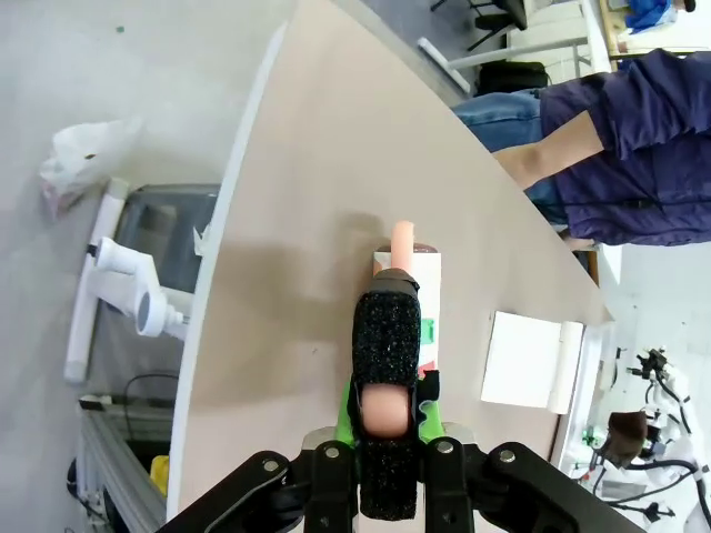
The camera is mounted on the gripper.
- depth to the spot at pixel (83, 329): 82.5 cm
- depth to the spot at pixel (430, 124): 32.5 cm
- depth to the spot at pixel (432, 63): 192.6 cm
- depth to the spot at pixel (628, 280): 330.1 cm
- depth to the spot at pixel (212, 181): 109.4 cm
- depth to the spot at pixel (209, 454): 19.2 cm
